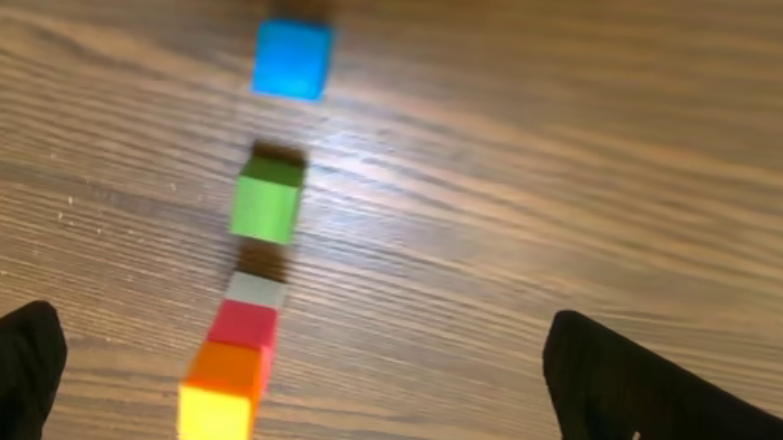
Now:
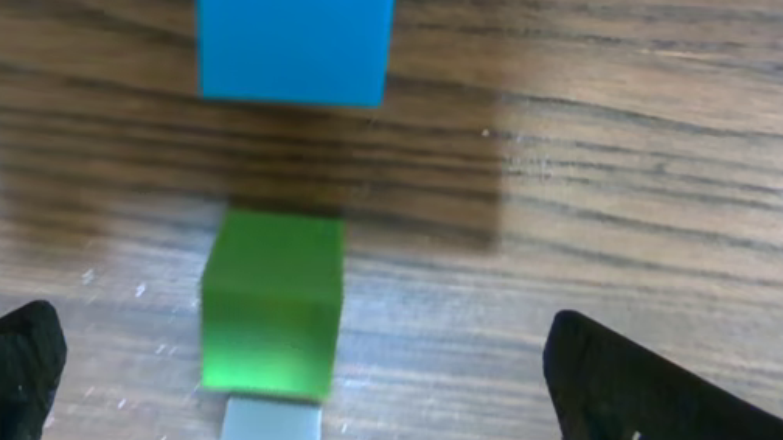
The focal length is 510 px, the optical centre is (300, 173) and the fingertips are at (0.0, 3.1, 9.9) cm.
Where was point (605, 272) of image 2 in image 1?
[437, 212]
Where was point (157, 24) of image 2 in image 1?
[235, 63]
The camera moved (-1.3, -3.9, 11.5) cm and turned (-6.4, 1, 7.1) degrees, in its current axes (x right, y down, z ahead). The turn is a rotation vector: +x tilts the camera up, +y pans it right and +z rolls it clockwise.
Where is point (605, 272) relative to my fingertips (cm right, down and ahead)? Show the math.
Match in image 1: (437, 212)
Lens distortion: small
Without the rotation = (437, 212) rotated by (6.4, -1, -7.1) degrees = (428, 138)
Disparity in x = 428 - 605 = -177 px
Pixels from centre = 428 - 300 = 128 px
Depth = (focal length · move right - pixels from centre · move ahead) / disparity = (510 · (-1.3) - 128 · 11.5) / (-177) = (-663 - 1472) / (-177) = -2135 / (-177) = 12.1 cm
Right of the camera = (x - centre x) · depth / focal length = (605 - 300) · 12.1 / 510 = 7.2 cm
Down from the camera = (y - centre y) · depth / focal length = (272 - 173) · 12.1 / 510 = 2.3 cm
Offset = (right, down, depth) - fingertips = (7.2, 2.3, 12.1) - (0.0, 3.1, 9.9) = (7.2, -0.8, 2.2) cm
If I closed now, would that point be between the fingertips? no
